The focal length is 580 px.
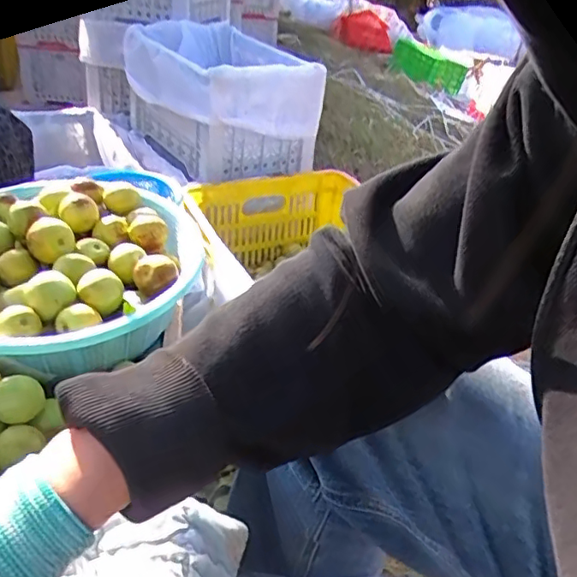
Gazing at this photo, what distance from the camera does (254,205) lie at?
121.3cm

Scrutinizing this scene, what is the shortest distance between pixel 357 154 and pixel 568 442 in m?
1.803

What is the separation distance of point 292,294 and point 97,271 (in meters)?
0.238

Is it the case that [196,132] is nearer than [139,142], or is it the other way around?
[196,132]

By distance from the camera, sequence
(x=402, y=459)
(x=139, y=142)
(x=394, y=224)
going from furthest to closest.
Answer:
(x=139, y=142) > (x=402, y=459) > (x=394, y=224)

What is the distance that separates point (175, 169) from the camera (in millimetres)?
1340

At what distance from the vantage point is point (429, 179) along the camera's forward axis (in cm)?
30.7

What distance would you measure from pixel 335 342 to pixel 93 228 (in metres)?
0.341

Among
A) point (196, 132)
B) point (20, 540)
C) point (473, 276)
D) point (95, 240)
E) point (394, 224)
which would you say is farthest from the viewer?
point (196, 132)

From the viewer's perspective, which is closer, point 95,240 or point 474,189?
point 474,189

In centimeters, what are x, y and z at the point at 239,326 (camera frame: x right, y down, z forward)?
(-2.6, 2.0, 30.6)

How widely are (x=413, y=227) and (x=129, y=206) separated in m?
0.391

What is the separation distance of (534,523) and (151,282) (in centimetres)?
34.4

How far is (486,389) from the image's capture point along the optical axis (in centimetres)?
39.1

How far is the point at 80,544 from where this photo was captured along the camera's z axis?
253 millimetres

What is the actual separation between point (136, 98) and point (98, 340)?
41.68 inches

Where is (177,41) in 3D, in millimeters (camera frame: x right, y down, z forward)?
(-275, -614, 1438)

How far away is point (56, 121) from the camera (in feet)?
5.134

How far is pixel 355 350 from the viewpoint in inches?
12.75

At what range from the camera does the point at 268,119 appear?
4.045ft

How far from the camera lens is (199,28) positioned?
1453mm

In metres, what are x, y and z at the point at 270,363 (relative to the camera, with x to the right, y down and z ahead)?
(-0.010, 0.040, 0.305)

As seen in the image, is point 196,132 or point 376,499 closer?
point 376,499
